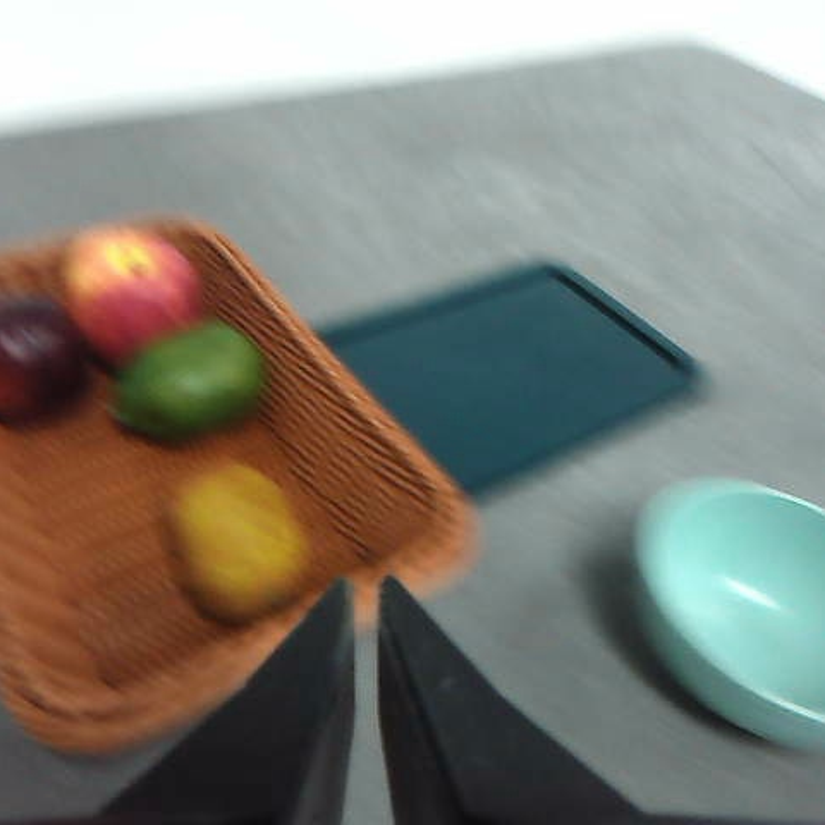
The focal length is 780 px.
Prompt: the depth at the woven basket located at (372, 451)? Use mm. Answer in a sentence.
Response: The woven basket located at (372, 451) sits 374 millimetres from the camera.

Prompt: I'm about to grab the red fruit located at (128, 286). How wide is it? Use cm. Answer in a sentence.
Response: The width of the red fruit located at (128, 286) is 6.7 centimetres.

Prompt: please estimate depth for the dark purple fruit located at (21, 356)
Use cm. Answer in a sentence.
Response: From the viewpoint of this photo, the dark purple fruit located at (21, 356) is 39.0 centimetres away.

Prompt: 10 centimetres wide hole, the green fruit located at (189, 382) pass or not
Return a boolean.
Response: true

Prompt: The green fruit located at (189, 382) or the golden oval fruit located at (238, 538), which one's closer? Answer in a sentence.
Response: Comparing the golden oval fruit located at (238, 538) and the green fruit located at (189, 382), the smaller distance from the camera belongs to the golden oval fruit.

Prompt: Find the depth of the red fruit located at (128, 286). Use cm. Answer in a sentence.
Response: The red fruit located at (128, 286) is at a depth of 41.4 centimetres.

